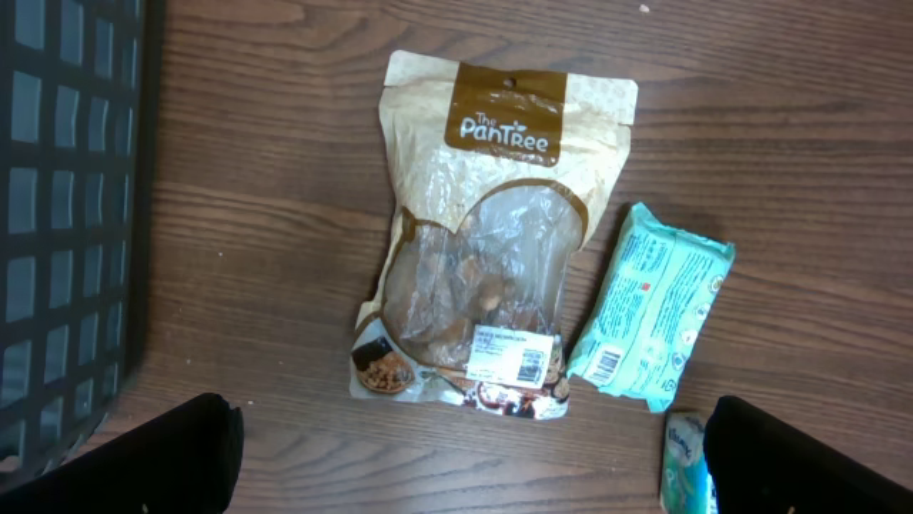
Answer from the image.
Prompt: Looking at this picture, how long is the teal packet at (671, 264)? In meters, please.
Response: approximately 0.117 meters

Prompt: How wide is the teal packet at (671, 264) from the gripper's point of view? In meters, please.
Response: approximately 0.071 meters

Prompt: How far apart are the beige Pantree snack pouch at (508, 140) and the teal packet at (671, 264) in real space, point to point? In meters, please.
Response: approximately 0.129 meters

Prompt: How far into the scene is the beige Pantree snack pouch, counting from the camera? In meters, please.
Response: approximately 0.280 meters

